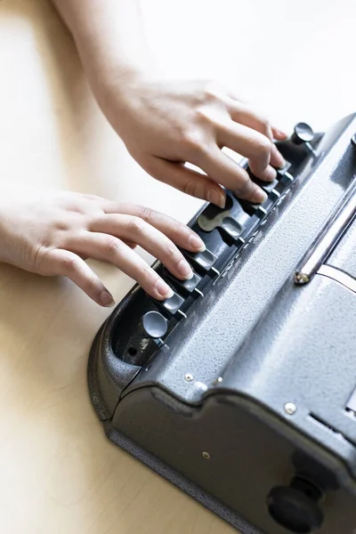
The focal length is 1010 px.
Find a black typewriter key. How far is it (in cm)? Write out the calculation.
Position in the image: (221, 221)
Endpoints: (203, 211), (242, 231)
Apparent size = sqrt((242 - 203)^2 + (231 - 211)^2) = 44 px
Actual size ≈ 3.7 cm
Depth = focal length * actual size / apparent size = 1010 * 3.7 / 44 = 84.9 cm
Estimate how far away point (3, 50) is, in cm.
91.5
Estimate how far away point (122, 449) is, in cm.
76.8
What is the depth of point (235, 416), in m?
0.68
